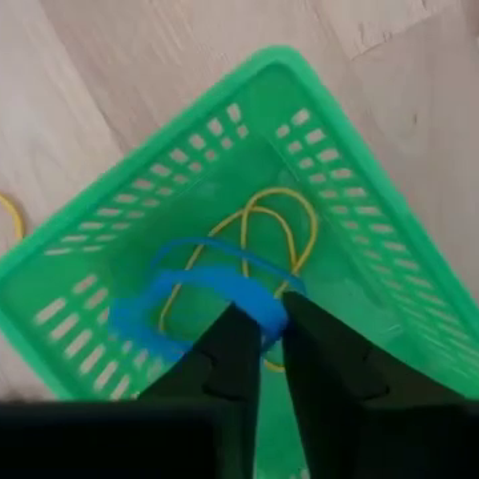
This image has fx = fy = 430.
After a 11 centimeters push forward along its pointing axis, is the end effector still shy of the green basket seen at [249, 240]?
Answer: no
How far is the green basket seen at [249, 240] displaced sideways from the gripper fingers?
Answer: 0.4 centimeters to the left.
